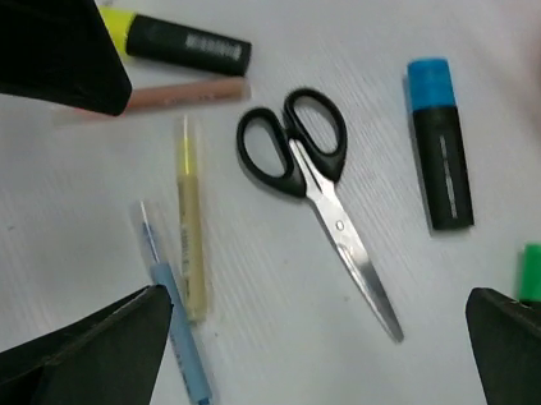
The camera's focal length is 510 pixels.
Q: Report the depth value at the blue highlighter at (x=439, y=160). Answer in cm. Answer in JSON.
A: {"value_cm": 28.2}
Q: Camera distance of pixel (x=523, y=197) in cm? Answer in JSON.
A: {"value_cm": 28.7}
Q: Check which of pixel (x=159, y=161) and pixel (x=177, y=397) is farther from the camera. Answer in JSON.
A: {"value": "pixel (x=159, y=161)"}
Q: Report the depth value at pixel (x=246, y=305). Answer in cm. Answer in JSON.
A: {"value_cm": 27.6}
